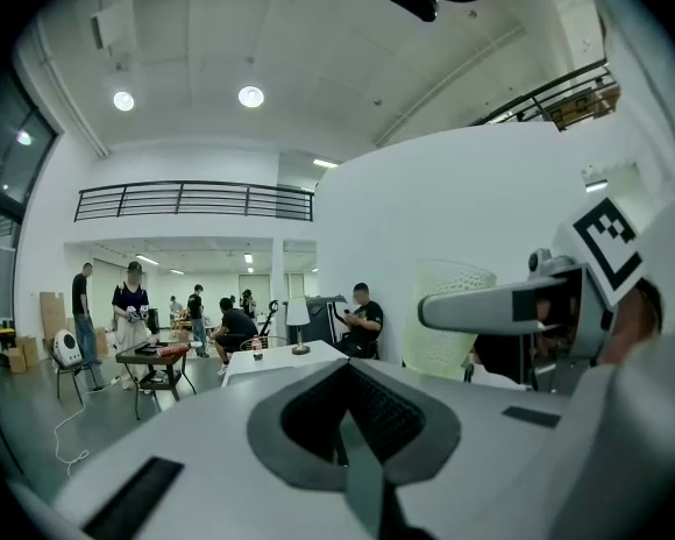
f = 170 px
Judging from the image, how far is the spot at [357, 218] from the spot at [331, 156], in metres? Roughly is fine. 3.2 m.
Please report the distance between the lens and the spot at [357, 218]. Use metres. Roughly is fine. 2.4 m.
delta depth the spot at [201, 385] vs the spot at [297, 356], in metres? Roughly is fine. 0.8 m.
State how much farther from the camera the spot at [246, 256] is than the spot at [290, 324]. Use metres. Roughly is fine. 3.5 m.
Give the depth of the spot at [263, 253] relative to the camera. Use metres. Roughly is fine. 5.0 m.
